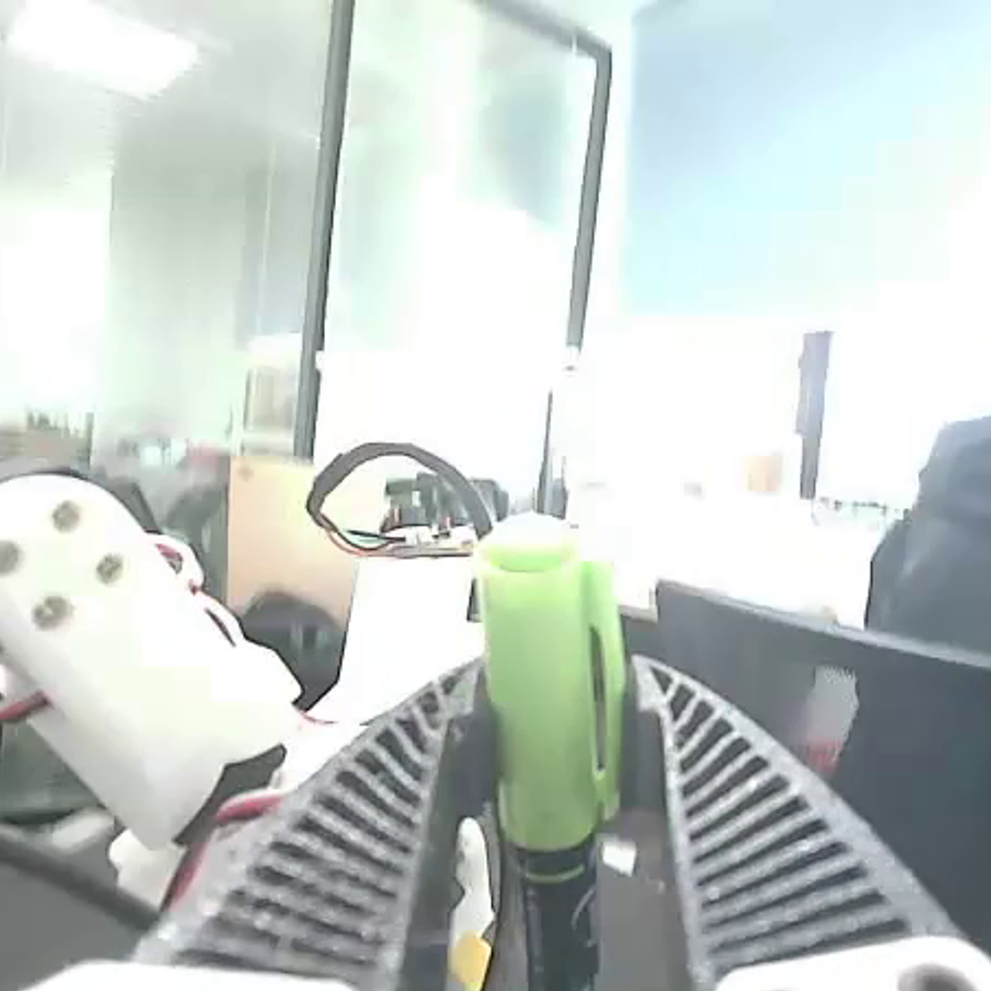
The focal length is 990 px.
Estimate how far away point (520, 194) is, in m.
3.150
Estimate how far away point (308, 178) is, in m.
2.747
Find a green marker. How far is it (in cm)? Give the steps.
Location: (555, 658)
Endpoints: (501, 788), (617, 777)
Apparent span = sqrt((617 - 501)**2 + (788 - 777)**2) = 117 px
Physical span ~ 1.5 cm
Distance from the camera = focal length * physical span / apparent span = 990 * 1.5 / 117 = 12.7 cm
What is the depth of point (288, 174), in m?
2.717
